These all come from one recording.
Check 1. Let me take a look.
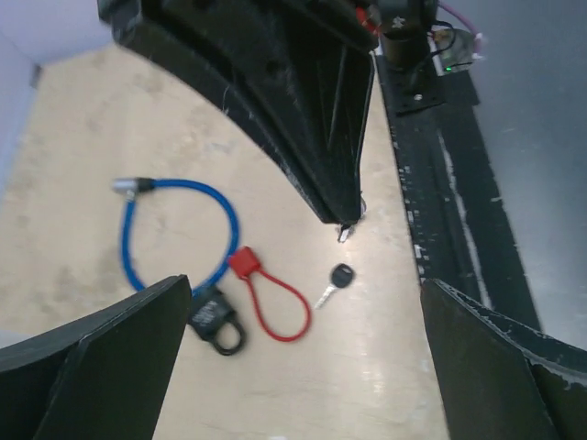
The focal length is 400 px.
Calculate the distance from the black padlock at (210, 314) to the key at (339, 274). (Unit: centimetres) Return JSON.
{"value_cm": 16.4}
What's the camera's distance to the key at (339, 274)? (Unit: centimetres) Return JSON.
{"value_cm": 47.5}
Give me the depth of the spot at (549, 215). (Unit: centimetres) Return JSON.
{"value_cm": 42.3}
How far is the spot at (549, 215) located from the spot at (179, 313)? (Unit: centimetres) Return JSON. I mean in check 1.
{"value_cm": 43.5}
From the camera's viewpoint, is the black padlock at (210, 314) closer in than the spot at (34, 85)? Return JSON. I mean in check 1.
{"value": true}
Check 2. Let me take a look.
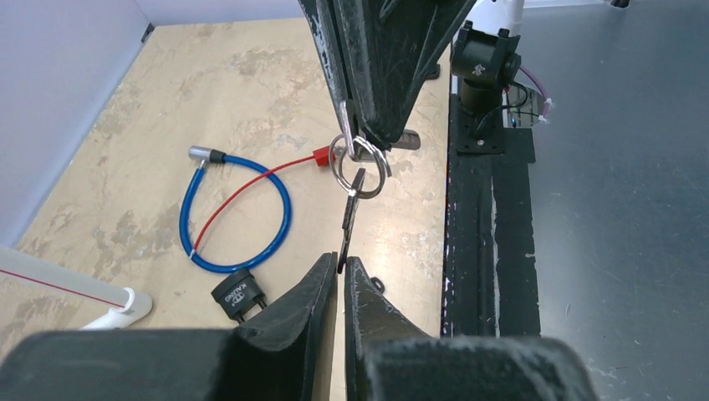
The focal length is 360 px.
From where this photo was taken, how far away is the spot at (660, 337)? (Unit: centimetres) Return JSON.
{"value_cm": 39.4}
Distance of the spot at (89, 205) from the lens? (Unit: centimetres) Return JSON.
{"value_cm": 62.0}
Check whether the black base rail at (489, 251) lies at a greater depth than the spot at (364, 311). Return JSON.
{"value": true}
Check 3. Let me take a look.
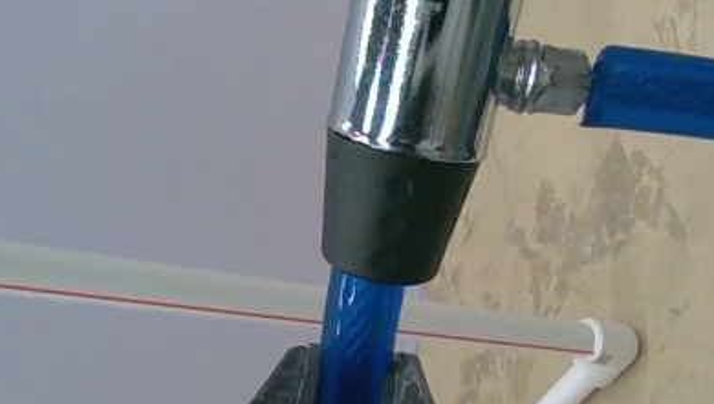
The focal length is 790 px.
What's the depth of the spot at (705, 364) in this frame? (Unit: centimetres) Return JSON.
{"value_cm": 52.4}
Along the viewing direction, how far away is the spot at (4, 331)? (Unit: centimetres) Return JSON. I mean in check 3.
{"value_cm": 67.6}
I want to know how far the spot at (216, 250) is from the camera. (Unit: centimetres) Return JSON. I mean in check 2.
{"value_cm": 53.9}
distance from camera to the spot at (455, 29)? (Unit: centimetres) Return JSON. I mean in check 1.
{"value_cm": 57.3}
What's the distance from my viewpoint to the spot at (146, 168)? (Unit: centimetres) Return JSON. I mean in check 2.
{"value_cm": 64.3}
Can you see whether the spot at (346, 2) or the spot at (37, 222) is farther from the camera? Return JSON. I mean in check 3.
{"value": "spot at (346, 2)"}
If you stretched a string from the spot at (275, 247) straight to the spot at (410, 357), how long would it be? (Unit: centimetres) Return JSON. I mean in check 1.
{"value_cm": 21.8}
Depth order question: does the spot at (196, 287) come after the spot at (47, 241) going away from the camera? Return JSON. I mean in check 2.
{"value": false}
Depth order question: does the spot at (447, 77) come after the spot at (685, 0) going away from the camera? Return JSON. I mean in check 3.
{"value": false}
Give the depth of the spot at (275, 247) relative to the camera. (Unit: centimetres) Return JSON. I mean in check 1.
{"value_cm": 52.6}
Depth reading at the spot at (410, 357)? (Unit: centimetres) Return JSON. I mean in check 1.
{"value_cm": 41.5}
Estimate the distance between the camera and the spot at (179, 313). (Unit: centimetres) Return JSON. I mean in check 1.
{"value_cm": 14.4}
